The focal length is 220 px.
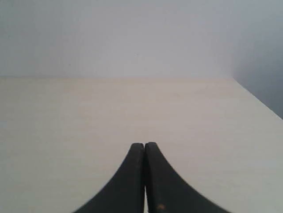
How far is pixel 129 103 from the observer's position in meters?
0.556

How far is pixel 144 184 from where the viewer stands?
106mm

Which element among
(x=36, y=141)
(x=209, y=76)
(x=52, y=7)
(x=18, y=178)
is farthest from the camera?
(x=209, y=76)

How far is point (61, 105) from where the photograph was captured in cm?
53.3

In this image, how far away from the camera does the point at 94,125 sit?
0.469 m

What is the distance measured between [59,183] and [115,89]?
1.084 ft

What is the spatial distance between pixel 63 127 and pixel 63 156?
0.086 m

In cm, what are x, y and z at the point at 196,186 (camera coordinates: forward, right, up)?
(34.4, 8.6, -13.9)

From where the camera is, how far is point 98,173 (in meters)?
0.354

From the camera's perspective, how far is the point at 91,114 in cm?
50.4

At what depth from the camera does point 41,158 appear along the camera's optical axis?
0.377 meters

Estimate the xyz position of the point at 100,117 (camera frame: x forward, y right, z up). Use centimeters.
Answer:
(49.5, -9.2, -4.5)

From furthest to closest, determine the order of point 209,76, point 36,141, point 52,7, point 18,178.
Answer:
1. point 209,76
2. point 52,7
3. point 36,141
4. point 18,178

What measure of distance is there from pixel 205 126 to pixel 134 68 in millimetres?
300

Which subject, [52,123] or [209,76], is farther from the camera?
[209,76]

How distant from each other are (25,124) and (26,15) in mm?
301

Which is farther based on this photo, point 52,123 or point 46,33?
point 46,33

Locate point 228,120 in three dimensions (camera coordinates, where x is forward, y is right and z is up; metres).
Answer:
(0.522, 0.209, -0.053)

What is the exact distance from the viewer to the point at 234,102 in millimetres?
601

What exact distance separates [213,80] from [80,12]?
18.12 inches

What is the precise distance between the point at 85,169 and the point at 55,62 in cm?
39.9

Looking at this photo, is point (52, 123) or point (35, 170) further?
point (52, 123)

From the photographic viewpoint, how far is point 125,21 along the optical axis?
61.1 cm
